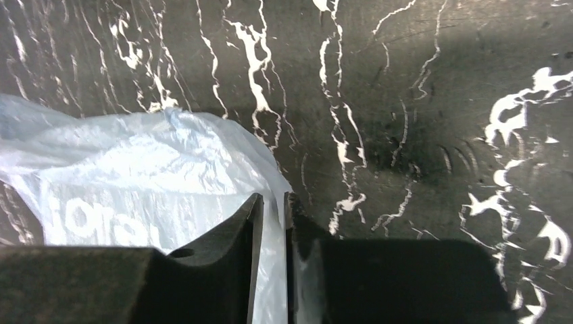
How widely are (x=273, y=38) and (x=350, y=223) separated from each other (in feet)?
0.46

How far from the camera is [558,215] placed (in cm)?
15.5

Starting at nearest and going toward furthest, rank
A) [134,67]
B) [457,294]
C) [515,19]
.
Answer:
[457,294] → [515,19] → [134,67]

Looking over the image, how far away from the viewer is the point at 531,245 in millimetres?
166

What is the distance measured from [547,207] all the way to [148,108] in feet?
0.99

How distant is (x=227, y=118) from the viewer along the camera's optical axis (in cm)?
23.5

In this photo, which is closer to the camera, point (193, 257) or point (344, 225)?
point (193, 257)

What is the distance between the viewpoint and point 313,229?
9.7 cm

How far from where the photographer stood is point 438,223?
0.612ft

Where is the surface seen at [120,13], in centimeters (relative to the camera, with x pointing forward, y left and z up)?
(24.9, 14.3, 13.0)

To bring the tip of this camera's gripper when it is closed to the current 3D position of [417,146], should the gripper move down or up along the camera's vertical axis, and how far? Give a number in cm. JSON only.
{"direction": "up", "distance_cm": 2.9}

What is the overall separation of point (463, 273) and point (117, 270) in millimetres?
38

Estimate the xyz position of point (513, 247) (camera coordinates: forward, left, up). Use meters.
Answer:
(0.170, -0.134, -0.049)

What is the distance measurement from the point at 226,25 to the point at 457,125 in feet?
0.54

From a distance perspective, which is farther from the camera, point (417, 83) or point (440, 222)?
point (440, 222)

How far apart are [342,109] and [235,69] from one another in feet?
0.28

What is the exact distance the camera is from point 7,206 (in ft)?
1.78

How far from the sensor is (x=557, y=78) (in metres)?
0.14

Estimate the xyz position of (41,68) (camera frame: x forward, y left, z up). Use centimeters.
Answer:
(33.2, 28.2, 11.1)

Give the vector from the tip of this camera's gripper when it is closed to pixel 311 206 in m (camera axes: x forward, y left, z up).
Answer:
(0.077, -0.027, -0.014)

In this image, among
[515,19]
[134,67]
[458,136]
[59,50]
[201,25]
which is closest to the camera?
[515,19]

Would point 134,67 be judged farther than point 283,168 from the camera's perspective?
Yes

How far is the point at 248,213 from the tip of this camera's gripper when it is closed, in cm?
3.7

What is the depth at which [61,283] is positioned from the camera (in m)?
0.03

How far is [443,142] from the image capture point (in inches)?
6.64

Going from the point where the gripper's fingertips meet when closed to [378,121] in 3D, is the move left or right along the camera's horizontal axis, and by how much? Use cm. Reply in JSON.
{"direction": "right", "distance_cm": 6.4}

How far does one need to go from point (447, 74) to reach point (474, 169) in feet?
0.18
